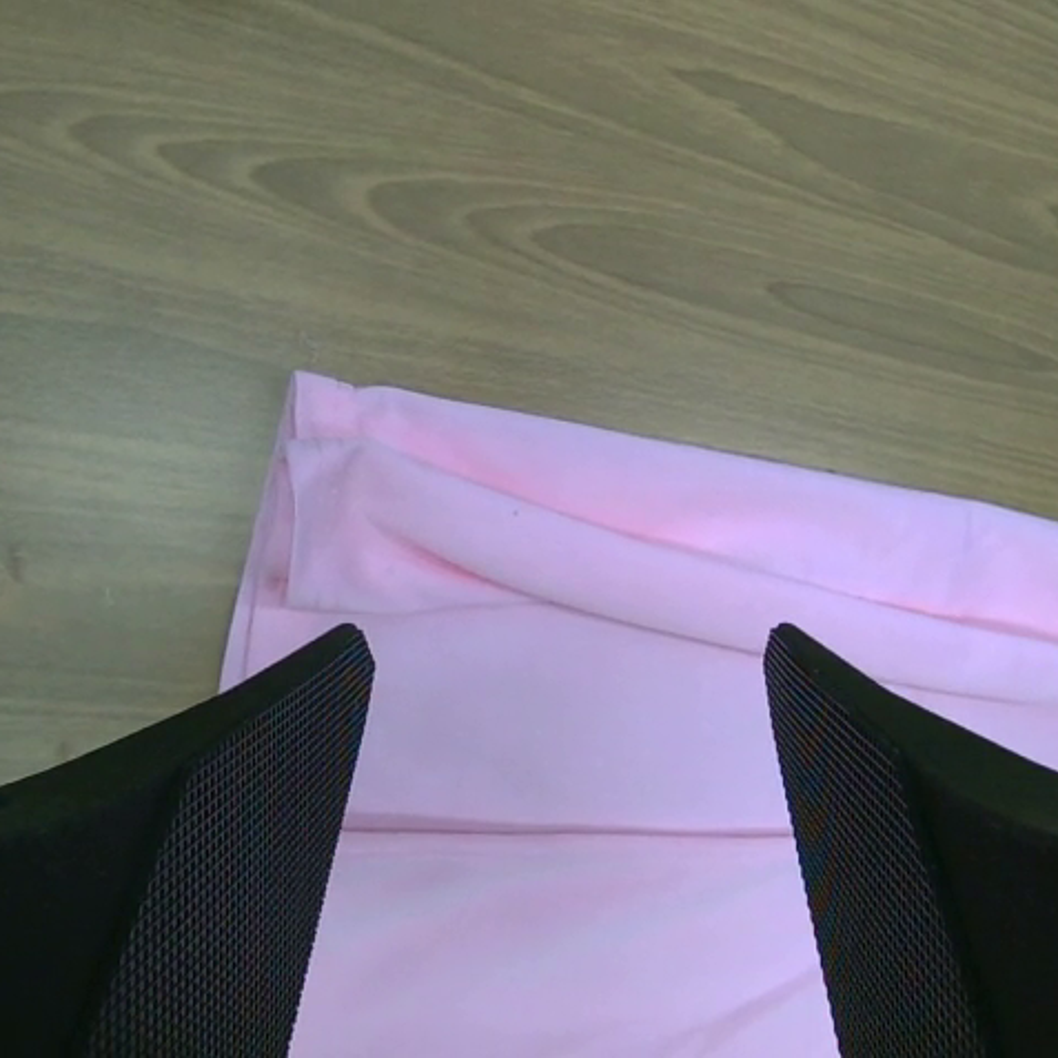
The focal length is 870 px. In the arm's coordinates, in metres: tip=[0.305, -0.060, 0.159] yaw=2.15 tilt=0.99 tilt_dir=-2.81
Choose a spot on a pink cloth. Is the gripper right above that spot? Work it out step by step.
Pink cloth: at (564, 879)
Where the gripper would land: (424, 610)
Gap right in the picture ≈ 0.049 m
Gap up in the picture ≈ -0.095 m
Picture right, in the arm's axes = (cos(yaw), sin(yaw)) = (cos(2.15), sin(2.15)) = (-0.547, 0.837)
Picture up, in the arm's axes = (-sin(yaw), cos(yaw)) = (-0.837, -0.547)
Move = gap right × picture right + gap up × picture up = 0.049 × (-0.547, 0.837) + (-0.095) × (-0.837, -0.547) = (0.053, 0.093) m
Target = tip + move = (0.305, -0.060) + (0.053, 0.093) = (0.358, 0.033) m
Distance to move = √(0.053² + 0.093²) = 0.107 m
Lined up (within 0.02 m)? 0.107 ≥ 0.02, so no
